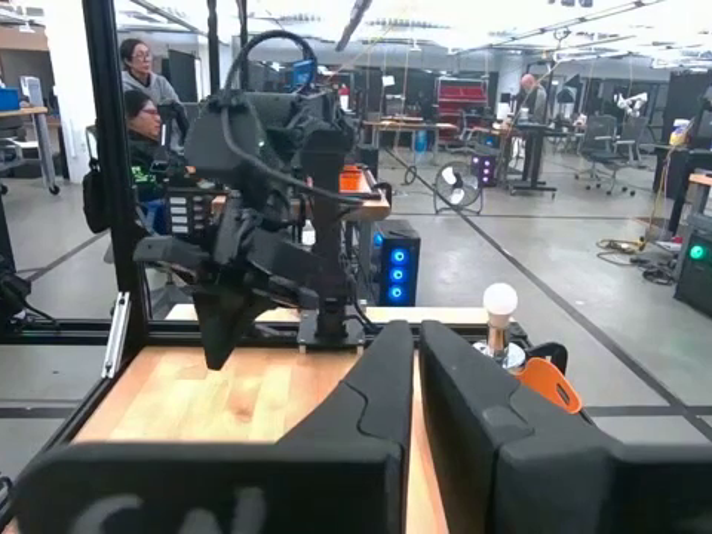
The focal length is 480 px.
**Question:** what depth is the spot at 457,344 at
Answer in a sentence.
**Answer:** From where the picture was taken, the spot at 457,344 is about 0.09 metres away.

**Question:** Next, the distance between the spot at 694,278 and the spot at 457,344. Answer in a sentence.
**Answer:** The real-world distance between the spot at 694,278 and the spot at 457,344 is approximately 4.11 metres.

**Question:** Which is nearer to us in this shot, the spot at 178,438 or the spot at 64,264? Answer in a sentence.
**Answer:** From the camera's viewpoint, the closer of the spot at 178,438 and the spot at 64,264 is the spot at 178,438.

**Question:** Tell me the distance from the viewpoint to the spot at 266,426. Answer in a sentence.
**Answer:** In this image, the depth of the spot at 266,426 is roughly 0.69 metres.

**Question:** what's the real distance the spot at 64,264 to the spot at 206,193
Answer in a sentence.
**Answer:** The distance from the spot at 64,264 to the spot at 206,193 is 2.07 metres.

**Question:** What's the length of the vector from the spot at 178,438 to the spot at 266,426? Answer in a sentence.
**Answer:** Taking depth into account, the spot at 178,438 and the spot at 266,426 are 0.12 metres apart.

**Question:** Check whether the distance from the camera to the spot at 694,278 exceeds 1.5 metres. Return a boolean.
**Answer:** True

